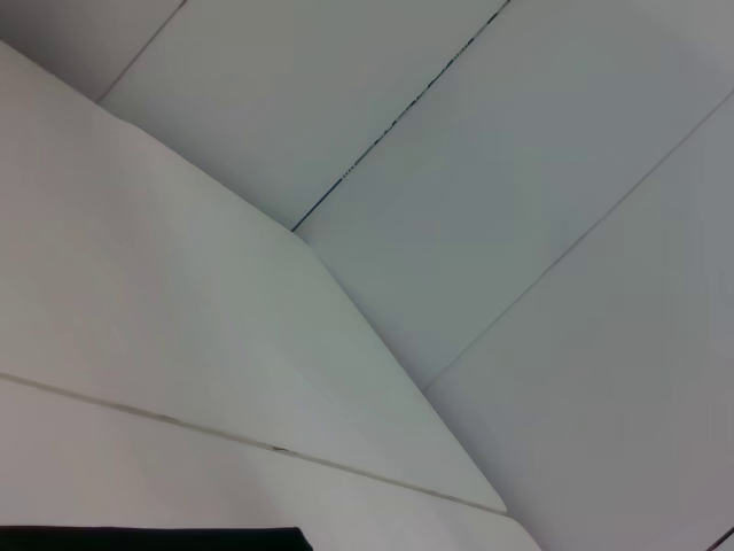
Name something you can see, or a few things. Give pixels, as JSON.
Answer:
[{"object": "shirt", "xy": [150, 537]}]

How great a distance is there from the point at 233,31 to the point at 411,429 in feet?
1.954

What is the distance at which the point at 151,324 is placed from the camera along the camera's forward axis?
19.49 inches

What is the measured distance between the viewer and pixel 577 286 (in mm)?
923

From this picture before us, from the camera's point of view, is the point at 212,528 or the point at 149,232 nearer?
the point at 212,528

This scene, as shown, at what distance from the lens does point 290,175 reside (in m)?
1.155

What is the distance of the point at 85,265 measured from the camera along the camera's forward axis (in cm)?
48.9

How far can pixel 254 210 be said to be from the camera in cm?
106.6

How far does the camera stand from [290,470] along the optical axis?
0.489 metres

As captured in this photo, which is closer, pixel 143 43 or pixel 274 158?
pixel 143 43

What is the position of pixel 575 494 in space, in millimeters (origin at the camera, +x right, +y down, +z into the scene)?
(257, 256, 838)

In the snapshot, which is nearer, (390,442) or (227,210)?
(390,442)

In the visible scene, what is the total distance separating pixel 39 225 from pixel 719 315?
72.8 centimetres

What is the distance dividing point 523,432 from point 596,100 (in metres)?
0.483

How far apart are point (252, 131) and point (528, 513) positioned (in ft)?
2.192

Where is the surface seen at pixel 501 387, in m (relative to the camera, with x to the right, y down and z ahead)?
(0.189, 0.144, 0.929)

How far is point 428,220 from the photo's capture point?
3.559 ft

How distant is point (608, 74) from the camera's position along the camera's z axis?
1.014 m
